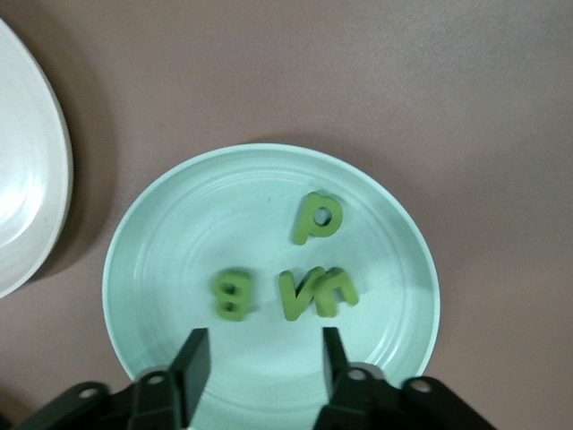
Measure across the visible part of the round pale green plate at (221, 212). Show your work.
True size ≈ 19.4 cm
Opposite edges: (119, 358), (407, 216)
Apparent size = √((407 - 119)² + (358 - 216)²) = 321 px
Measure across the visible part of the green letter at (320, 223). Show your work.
True size ≈ 2.3 cm
Opposite edges: (300, 216), (336, 229)
Apparent size = √((336 - 300)² + (229 - 216)²) = 38 px
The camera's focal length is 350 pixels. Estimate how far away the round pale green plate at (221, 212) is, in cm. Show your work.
Depth = focal length × true size / apparent size = 350 × 19.4 / 321 = 21.2 cm
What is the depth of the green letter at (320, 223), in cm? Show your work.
Depth = focal length × true size / apparent size = 350 × 2.3 / 38 = 21.2 cm
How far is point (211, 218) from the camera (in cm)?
21.5
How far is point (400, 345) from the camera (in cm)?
21.4
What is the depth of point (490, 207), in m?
0.209
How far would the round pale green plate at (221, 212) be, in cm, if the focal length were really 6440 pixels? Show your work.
Depth = focal length × true size / apparent size = 6440 × 19.4 / 321 = 389.2 cm
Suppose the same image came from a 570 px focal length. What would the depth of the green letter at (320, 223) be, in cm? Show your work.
Depth = focal length × true size / apparent size = 570 × 2.3 / 38 = 34.5 cm
